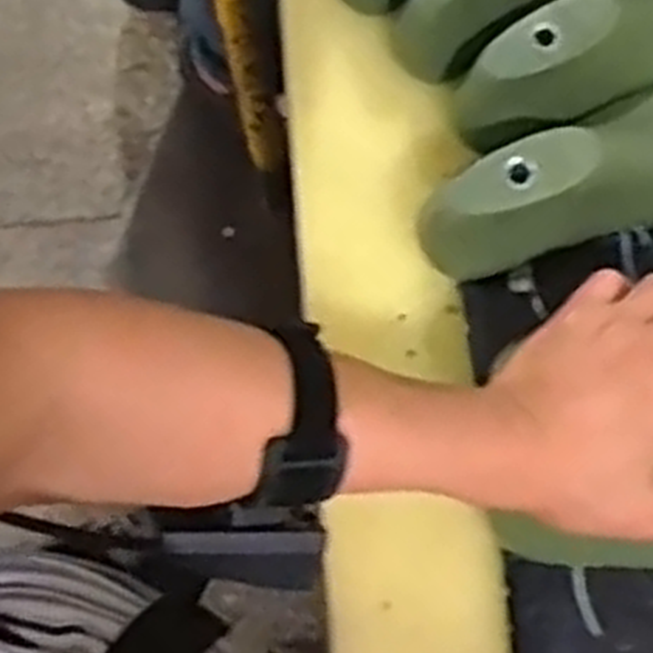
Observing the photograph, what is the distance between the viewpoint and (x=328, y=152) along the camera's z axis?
0.66 m

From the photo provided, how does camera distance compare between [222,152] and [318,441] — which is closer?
[318,441]

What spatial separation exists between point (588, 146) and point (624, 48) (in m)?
0.10

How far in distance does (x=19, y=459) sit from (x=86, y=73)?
1.11m

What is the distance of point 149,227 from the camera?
1389mm

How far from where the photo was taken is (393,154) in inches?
25.84

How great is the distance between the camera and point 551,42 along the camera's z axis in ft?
1.92

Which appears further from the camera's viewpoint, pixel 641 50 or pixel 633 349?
pixel 641 50

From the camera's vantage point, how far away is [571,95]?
2.031ft

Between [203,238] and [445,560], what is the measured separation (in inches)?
32.32

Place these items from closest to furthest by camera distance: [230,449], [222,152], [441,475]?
[230,449] < [441,475] < [222,152]

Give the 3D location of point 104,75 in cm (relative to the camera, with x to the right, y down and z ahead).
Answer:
(-26.8, -30.4, 141.3)

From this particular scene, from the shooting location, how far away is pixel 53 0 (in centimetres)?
141.6

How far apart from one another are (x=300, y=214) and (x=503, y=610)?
232 mm

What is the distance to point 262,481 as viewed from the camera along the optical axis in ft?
1.42

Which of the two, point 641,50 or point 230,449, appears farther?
point 641,50

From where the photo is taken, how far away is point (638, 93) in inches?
24.62

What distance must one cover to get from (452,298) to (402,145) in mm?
94

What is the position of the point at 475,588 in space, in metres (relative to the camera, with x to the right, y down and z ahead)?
(0.073, 0.128, 0.590)

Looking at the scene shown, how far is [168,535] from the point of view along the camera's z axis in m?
0.45

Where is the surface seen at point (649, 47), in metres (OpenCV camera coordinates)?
(0.172, -0.149, 0.622)

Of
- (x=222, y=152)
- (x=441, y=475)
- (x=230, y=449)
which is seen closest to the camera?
(x=230, y=449)

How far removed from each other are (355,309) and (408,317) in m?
0.03
